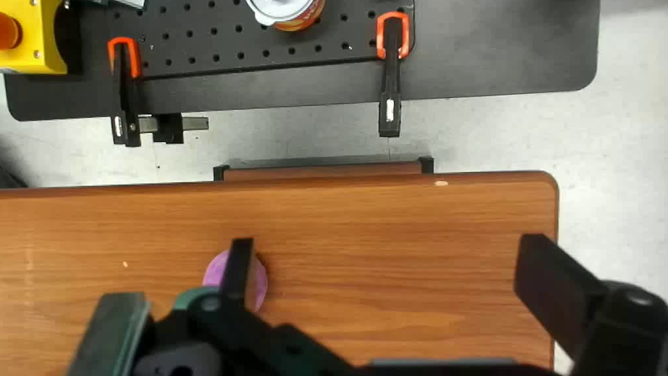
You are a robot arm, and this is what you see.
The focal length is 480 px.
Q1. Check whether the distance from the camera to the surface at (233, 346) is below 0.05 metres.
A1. no

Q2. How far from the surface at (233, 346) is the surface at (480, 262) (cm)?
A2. 37.3 centimetres

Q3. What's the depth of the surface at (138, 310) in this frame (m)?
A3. 0.106 metres

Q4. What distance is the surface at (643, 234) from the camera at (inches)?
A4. 43.7 inches

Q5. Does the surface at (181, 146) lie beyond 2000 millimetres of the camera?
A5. no

